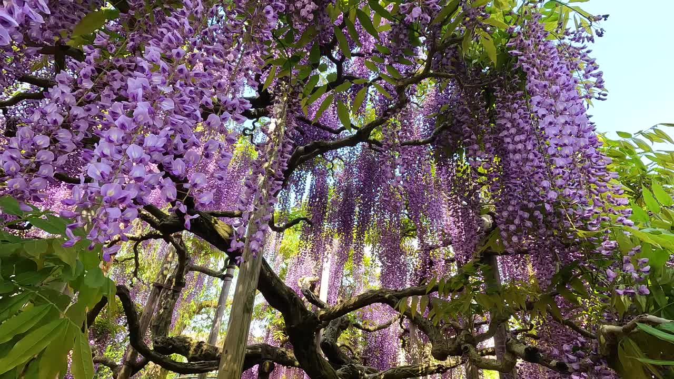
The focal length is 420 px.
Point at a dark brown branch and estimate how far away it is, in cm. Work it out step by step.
Position in the image: (374, 299)
Edges: (317, 314), (464, 275)
Size in the image = sqrt((464 - 317)^2 + (314 - 275)^2) = 152 px
Actual size ≈ 96.4 cm
Depth = focal length * actual size / size in the image = 420 * 96.4 / 152 = 266.4 cm
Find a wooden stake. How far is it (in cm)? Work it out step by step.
Position in the image: (324, 290)
Edges: (318, 350), (329, 252)
Size in the image = sqrt((329 - 318)^2 + (350 - 252)^2) = 99 px
Actual size ≈ 101.7 cm
Depth = focal length * actual size / size in the image = 420 * 101.7 / 99 = 431.5 cm
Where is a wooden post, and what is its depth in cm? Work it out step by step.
Position in the image: (147, 311)
Edges: (122, 378), (178, 240)
Size in the image = sqrt((178 - 122)^2 + (378 - 240)^2) = 149 px
Actual size ≈ 133.1 cm
Depth = focal length * actual size / size in the image = 420 * 133.1 / 149 = 375.2 cm
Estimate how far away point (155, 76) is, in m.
1.061
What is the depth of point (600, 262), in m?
1.640
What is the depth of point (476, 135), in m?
2.077
